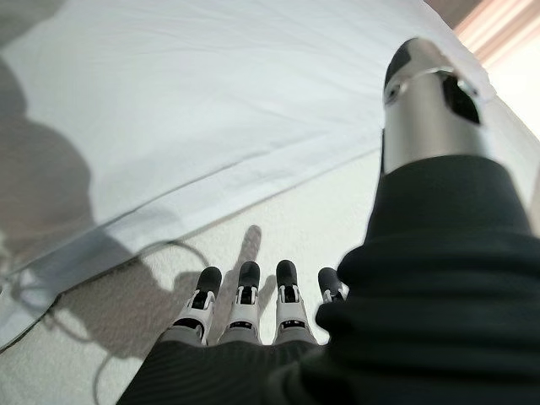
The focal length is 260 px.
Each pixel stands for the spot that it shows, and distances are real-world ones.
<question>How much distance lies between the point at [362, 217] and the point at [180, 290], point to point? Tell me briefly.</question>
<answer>Just about 23.1 centimeters.</answer>
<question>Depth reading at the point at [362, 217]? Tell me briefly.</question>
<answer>Somewhere near 33.2 centimeters.</answer>
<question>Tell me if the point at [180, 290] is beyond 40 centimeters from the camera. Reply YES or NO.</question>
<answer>NO</answer>
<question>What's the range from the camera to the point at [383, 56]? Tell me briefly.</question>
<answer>It's 54.3 centimeters away.</answer>
